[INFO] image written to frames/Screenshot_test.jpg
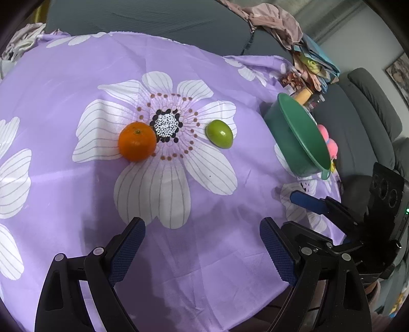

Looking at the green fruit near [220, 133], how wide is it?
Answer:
46 mm
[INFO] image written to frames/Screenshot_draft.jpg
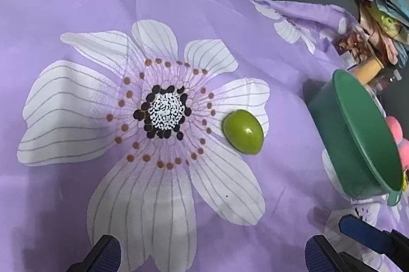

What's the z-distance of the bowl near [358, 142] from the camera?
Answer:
245 mm
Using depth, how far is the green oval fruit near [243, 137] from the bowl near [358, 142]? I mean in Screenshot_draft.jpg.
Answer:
135 mm
